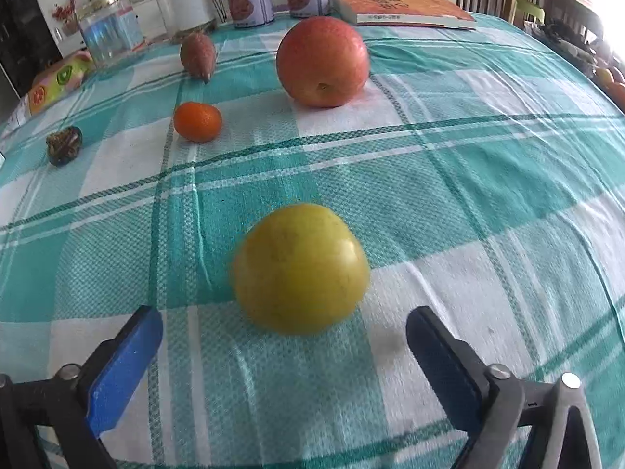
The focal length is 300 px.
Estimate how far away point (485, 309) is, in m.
0.112
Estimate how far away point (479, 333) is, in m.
0.106
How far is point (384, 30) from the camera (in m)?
0.306
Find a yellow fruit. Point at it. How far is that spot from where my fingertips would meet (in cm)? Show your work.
Where the fingertips would meet: pixel (285, 306), depth ≈ 12.9 cm
Yellow fruit: pixel (300, 268), depth ≈ 9.4 cm
Ahead = object depth - fingertip depth = 9.4 - 12.9 = -3.5 cm
Right of the fingertips ≈ 0.4 cm
Down from the fingertips ≈ -2.2 cm
Total distance = √(ahead² + right² + down²) = √((-3.5)² + 0.4² + (-2.2)²) = 4.2 cm
